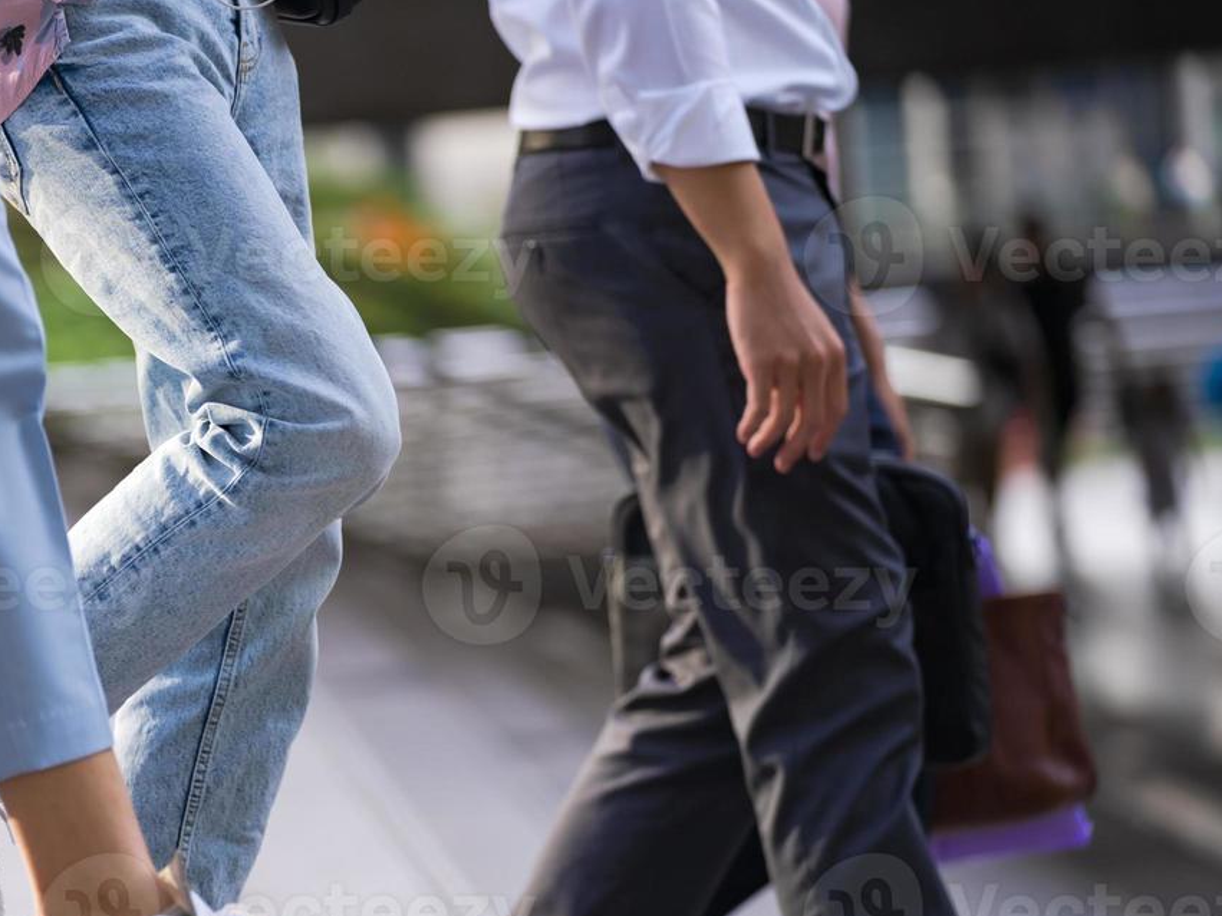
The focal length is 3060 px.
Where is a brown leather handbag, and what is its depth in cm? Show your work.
Position in the image: (1024, 725)
Edge pixels: (1004, 824), (1047, 592)
Size in pixels = √((1047 - 1004)² + (824 - 592)²) = 236 px
Physical size ≈ 18.9 cm
Depth = focal length × physical size / size in pixels = 3060 × 18.9 / 236 = 245.1 cm
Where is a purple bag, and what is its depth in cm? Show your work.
Position in the image: (1013, 833)
Edge pixels: (980, 533), (1017, 853)
Size in pixels = √((1017 - 980)² + (853 - 533)²) = 322 px
Physical size ≈ 25.9 cm
Depth = focal length × physical size / size in pixels = 3060 × 25.9 / 322 = 246.1 cm
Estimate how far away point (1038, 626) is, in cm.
246.2
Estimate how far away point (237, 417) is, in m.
1.927
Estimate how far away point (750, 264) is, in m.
2.213
